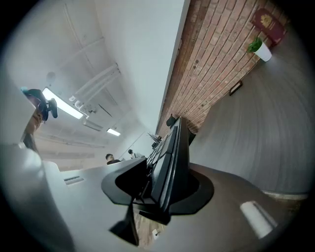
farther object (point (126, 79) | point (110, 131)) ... point (110, 131)
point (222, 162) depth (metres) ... 0.220
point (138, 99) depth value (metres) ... 2.012
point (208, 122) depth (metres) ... 0.614
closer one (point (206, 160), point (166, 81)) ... point (206, 160)
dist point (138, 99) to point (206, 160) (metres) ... 2.072
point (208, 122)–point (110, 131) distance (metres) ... 3.540
